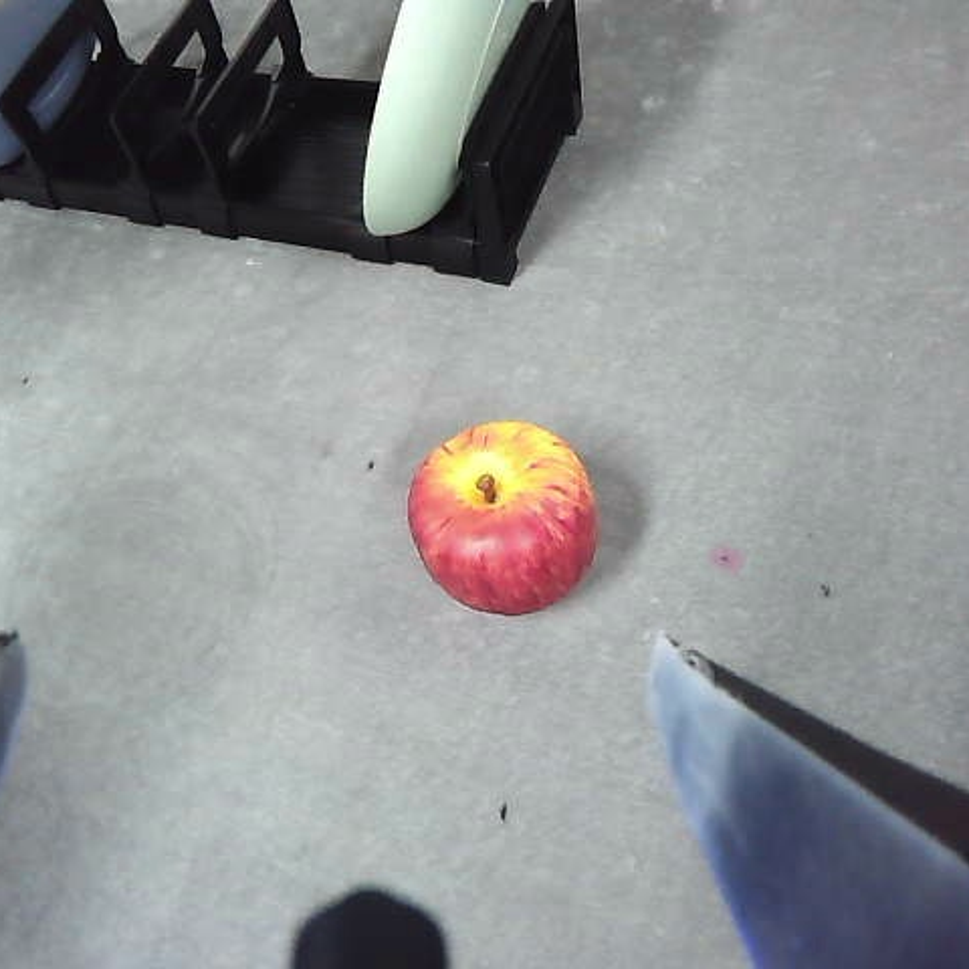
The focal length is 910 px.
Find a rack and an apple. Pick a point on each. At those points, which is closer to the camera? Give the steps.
Rack: pixel (233, 150), depth ~ 51.3 cm
Apple: pixel (501, 513), depth ~ 32.7 cm
Compare the depths: 32.7 < 51.3
Closer to the camera: apple
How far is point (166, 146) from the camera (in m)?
0.542
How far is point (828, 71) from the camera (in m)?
0.469
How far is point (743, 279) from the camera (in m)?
0.423
